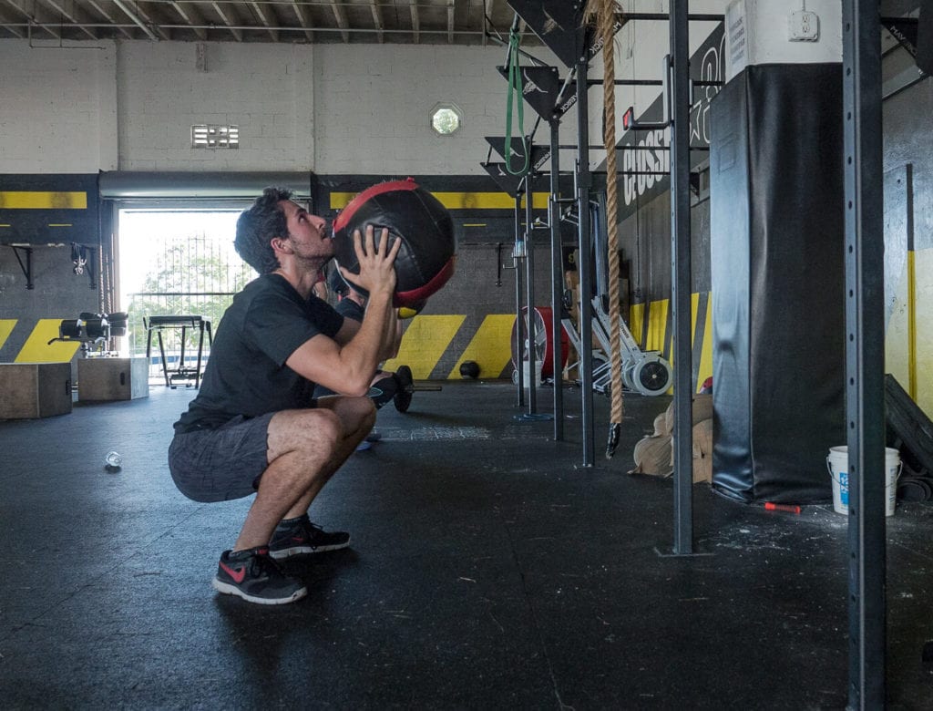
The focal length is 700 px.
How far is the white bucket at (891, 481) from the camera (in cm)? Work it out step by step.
Endpoints: (827, 466), (901, 466)
Physical span ≈ 23.7 cm
Span in the image = 901 − 827 = 74 px
Depth = focal length × physical span ÷ span in the image = 700 × 23.7 ÷ 74 = 224.2 cm
